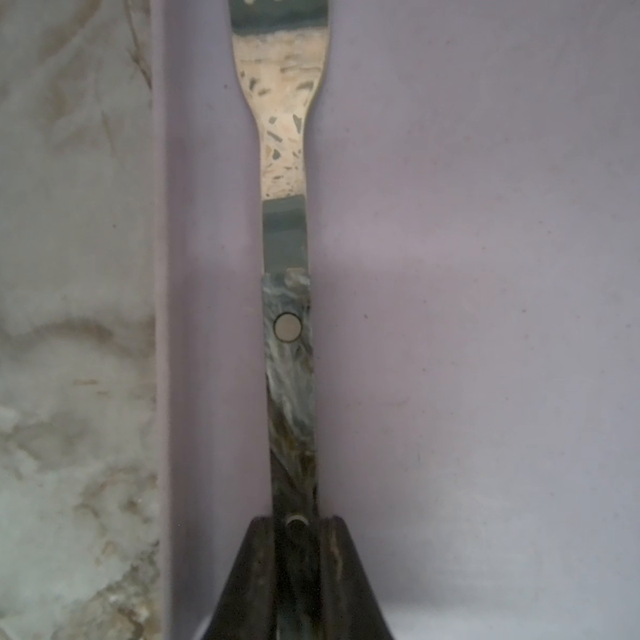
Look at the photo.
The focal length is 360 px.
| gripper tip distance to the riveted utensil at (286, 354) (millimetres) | 45 |
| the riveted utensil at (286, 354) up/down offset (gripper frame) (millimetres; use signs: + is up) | 44 |
